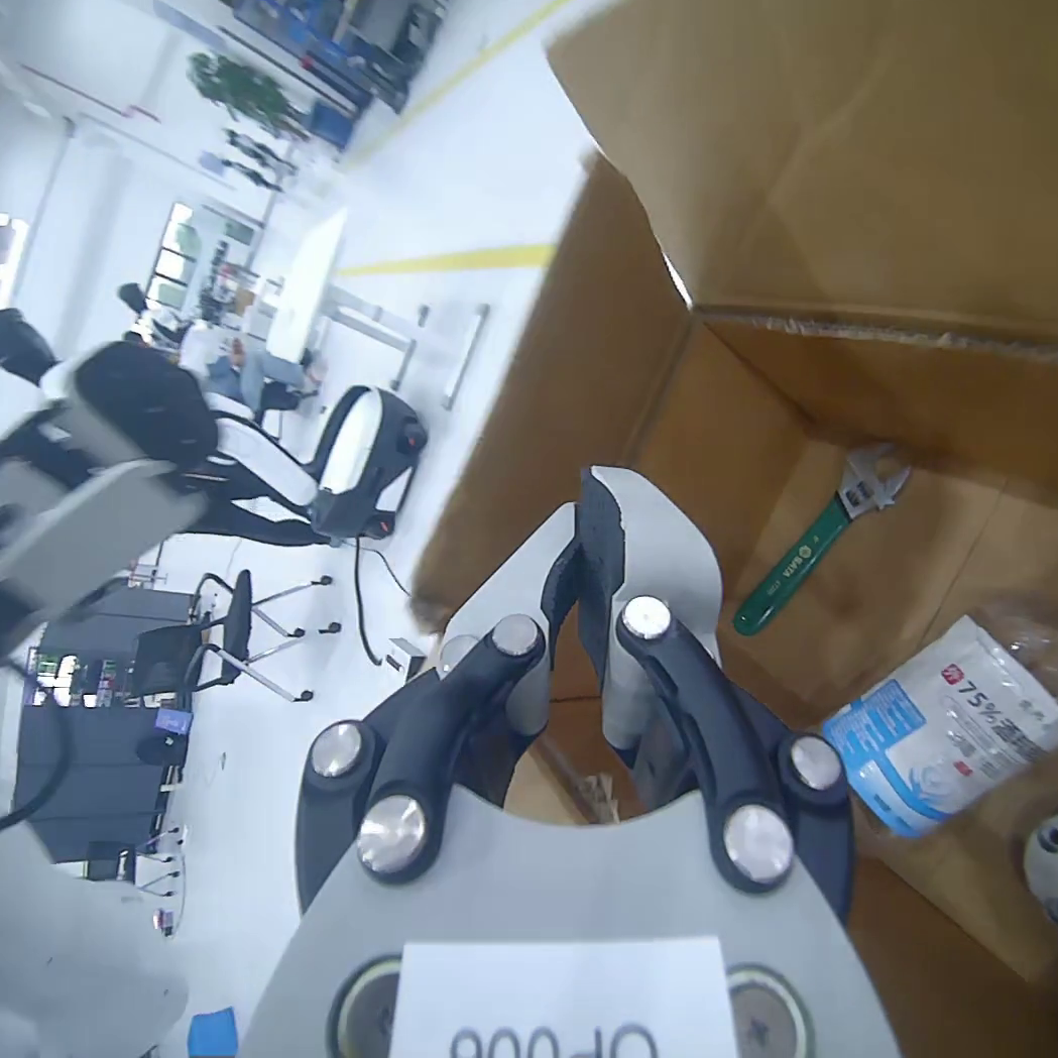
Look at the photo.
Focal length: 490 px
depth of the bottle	0.19 metres
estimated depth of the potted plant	4.11 metres
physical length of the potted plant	1.04 metres
